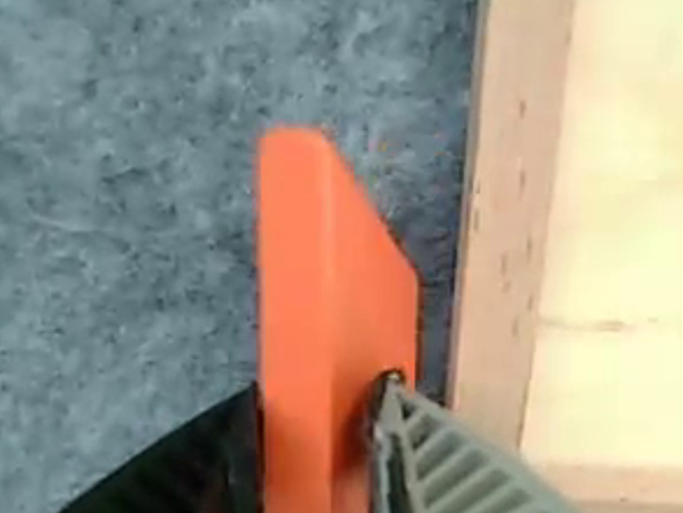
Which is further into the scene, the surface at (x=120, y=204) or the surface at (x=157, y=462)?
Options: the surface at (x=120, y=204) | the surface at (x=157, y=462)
the surface at (x=120, y=204)
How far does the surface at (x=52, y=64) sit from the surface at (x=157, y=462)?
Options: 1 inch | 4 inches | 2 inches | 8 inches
2 inches
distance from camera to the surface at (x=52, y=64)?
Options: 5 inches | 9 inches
5 inches
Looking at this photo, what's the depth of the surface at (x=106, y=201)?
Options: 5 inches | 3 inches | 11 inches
5 inches
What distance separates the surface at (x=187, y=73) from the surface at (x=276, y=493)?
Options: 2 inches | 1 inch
2 inches
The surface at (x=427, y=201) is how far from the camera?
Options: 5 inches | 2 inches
5 inches
